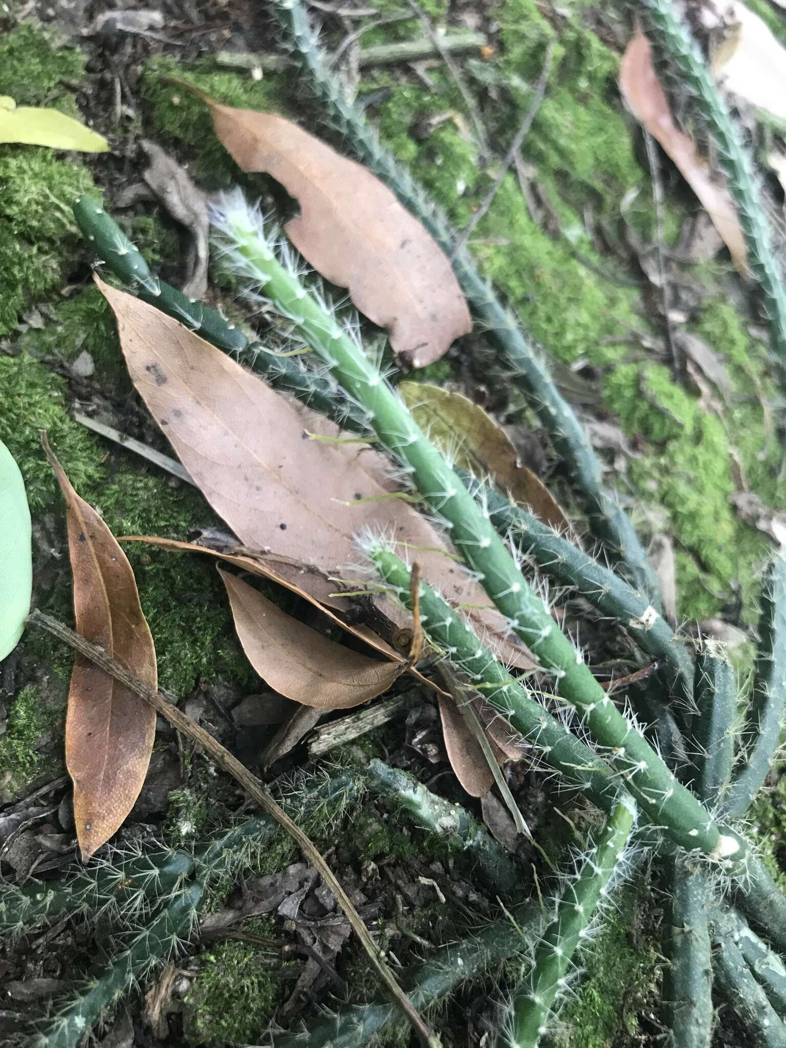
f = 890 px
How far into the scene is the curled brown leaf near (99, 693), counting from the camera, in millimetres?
187 mm.
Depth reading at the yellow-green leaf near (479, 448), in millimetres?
222 mm.
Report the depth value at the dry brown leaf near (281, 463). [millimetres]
199 mm.
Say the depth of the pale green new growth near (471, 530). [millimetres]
156 mm.
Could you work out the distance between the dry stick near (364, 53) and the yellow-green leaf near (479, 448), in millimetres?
117 mm.
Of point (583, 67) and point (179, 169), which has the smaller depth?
Point (179, 169).
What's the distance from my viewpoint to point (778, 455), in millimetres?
256 mm.
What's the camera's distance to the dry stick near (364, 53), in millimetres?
245 mm.
